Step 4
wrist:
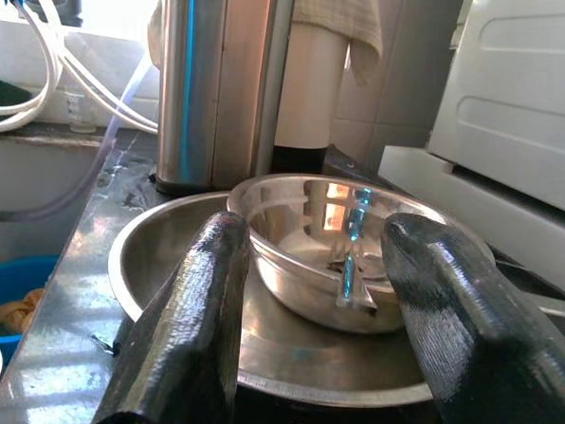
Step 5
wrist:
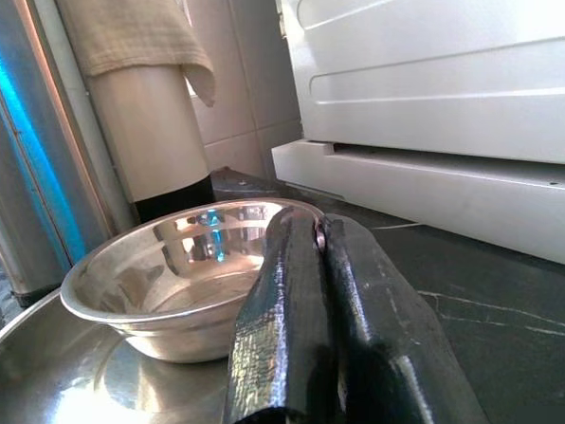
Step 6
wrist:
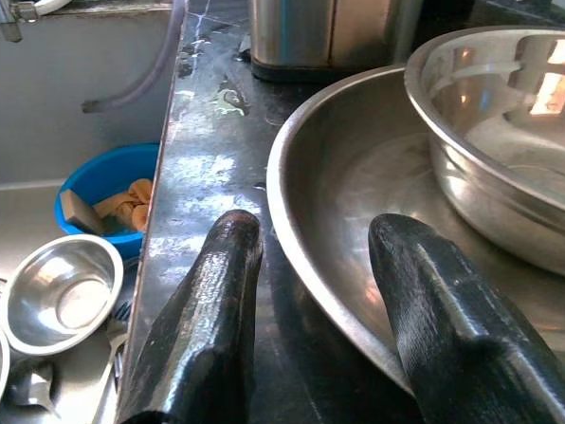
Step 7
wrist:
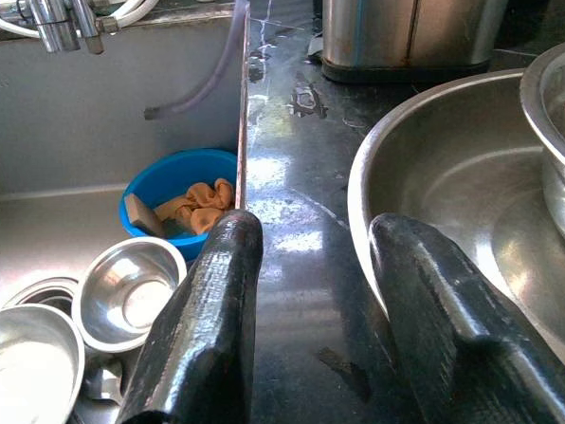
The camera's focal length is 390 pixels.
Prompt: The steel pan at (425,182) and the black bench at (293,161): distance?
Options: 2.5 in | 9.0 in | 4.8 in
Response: 2.5 in

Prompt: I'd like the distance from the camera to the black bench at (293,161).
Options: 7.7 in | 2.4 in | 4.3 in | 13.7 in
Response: 7.7 in

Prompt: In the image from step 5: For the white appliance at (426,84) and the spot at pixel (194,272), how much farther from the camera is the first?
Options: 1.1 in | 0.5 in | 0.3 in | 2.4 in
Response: 2.4 in

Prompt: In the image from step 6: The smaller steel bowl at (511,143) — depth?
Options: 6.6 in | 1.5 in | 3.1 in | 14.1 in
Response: 6.6 in

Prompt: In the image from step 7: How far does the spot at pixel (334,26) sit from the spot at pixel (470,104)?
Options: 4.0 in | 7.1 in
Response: 4.0 in

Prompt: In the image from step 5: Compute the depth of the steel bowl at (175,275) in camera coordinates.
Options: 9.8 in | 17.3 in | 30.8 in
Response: 9.8 in

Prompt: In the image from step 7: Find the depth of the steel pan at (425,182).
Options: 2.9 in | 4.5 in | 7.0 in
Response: 7.0 in

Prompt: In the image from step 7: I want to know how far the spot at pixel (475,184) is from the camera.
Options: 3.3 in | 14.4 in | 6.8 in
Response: 6.8 in

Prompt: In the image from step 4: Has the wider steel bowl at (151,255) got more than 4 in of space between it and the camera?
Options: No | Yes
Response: Yes

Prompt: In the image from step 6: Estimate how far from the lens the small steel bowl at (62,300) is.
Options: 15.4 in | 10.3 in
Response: 15.4 in

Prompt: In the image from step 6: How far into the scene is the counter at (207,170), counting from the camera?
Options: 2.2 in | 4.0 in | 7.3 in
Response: 7.3 in

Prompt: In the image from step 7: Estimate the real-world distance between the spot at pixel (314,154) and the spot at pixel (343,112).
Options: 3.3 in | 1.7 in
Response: 1.7 in

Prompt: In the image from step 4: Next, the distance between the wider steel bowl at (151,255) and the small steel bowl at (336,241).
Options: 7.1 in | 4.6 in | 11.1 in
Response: 4.6 in

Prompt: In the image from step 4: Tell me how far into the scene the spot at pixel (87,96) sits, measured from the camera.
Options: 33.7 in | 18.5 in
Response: 18.5 in

